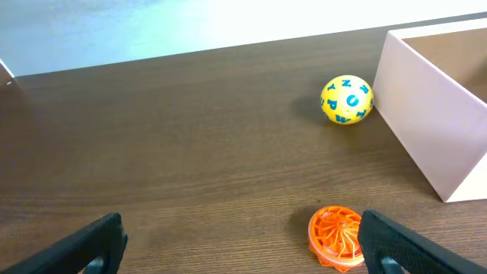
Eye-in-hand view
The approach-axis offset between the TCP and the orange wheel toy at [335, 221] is 9.4 cm.
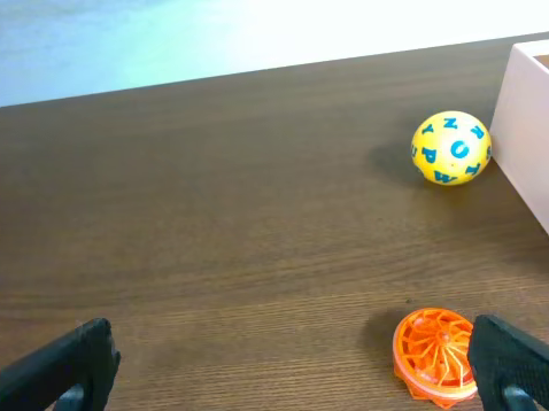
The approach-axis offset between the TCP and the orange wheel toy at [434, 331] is 9.4 cm.
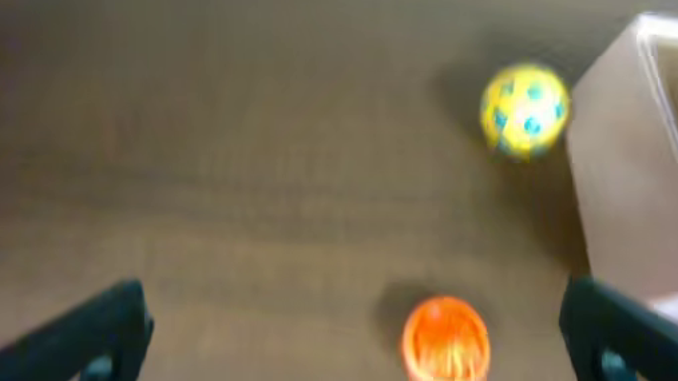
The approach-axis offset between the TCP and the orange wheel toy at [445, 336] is 11.3 cm.
